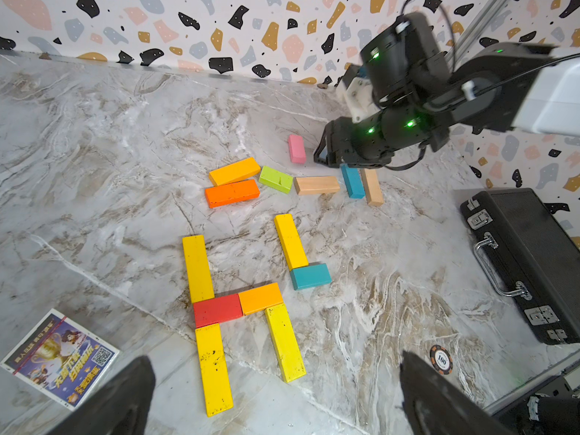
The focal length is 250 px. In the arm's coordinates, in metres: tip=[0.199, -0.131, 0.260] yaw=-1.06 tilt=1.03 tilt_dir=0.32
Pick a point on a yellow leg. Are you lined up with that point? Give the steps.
Yellow leg: pixel (285, 343)
Where the gripper would land if it went straight down: (216, 378)
Offset right in the picture ≈ 0.087 m
Offset up in the picture ≈ 0.038 m
Picture right, in the arm's axes = (cos(yaw), sin(yaw)) = (cos(-1.06), sin(-1.06)) = (0.489, -0.872)
Picture up, in the arm's axes = (-sin(yaw), cos(yaw)) = (0.872, 0.489)
Move = offset right · picture right + offset up · picture up = 0.087 · (0.489, -0.872) + 0.038 · (0.872, 0.489) = (0.076, -0.057) m
New position = tip + move = (0.199, -0.131) + (0.076, -0.057) = (0.275, -0.188) m
Distance to move = √(0.076² + (-0.057)²) = 0.095 m
Lined up (within 0.02 m)? 0.095 ≥ 0.02, so no
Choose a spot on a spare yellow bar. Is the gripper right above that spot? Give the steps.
Spare yellow bar: pixel (291, 241)
Where the gripper would land if it went straight down: (216, 378)
Offset right in the picture ≈ 0.100 m
Offset up in the picture ≈ 0.180 m
Picture right, in the arm's axes = (cos(yaw), sin(yaw)) = (cos(-1.06), sin(-1.06)) = (0.489, -0.872)
Picture up, in the arm's axes = (-sin(yaw), cos(yaw)) = (0.872, 0.489)
Move = offset right · picture right + offset up · picture up = 0.100 · (0.489, -0.872) + 0.180 · (0.872, 0.489) = (0.206, 0.001) m
New position = tip + move = (0.199, -0.131) + (0.206, 0.001) = (0.405, -0.130) m
Distance to move = √(0.206² + 0.001²) = 0.206 m
Lined up (within 0.02 m)? 0.206 ≥ 0.02, so no
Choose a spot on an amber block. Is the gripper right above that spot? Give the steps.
Amber block: pixel (260, 298)
Where the gripper would land if it went straight down: (216, 378)
Offset right in the picture ≈ 0.051 m
Offset up in the picture ≈ 0.091 m
Picture right, in the arm's axes = (cos(yaw), sin(yaw)) = (cos(-1.06), sin(-1.06)) = (0.489, -0.872)
Picture up, in the arm's axes = (-sin(yaw), cos(yaw)) = (0.872, 0.489)
Move = offset right · picture right + offset up · picture up = 0.051 · (0.489, -0.872) + 0.091 · (0.872, 0.489) = (0.104, 0.000) m
New position = tip + move = (0.199, -0.131) + (0.104, 0.000) = (0.303, -0.131) m
Distance to move = √(0.104² + 0.000²) = 0.104 m
Lined up (within 0.02 m)? 0.104 ≥ 0.02, so no
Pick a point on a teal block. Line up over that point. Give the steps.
Teal block: pixel (310, 276)
Where the gripper would land if it went straight down: (216, 378)
Offset right in the picture ≈ 0.129 m
Offset up in the picture ≈ 0.127 m
Picture right, in the arm's axes = (cos(yaw), sin(yaw)) = (cos(-1.06), sin(-1.06)) = (0.489, -0.872)
Picture up, in the arm's axes = (-sin(yaw), cos(yaw)) = (0.872, 0.489)
Move = offset right · picture right + offset up · picture up = 0.129 · (0.489, -0.872) + 0.127 · (0.872, 0.489) = (0.174, -0.050) m
New position = tip + move = (0.199, -0.131) + (0.174, -0.050) = (0.373, -0.181) m
Distance to move = √(0.174² + (-0.050)²) = 0.181 m
Already lined up (within 0.02 m)? 0.181 ≥ 0.02, so no
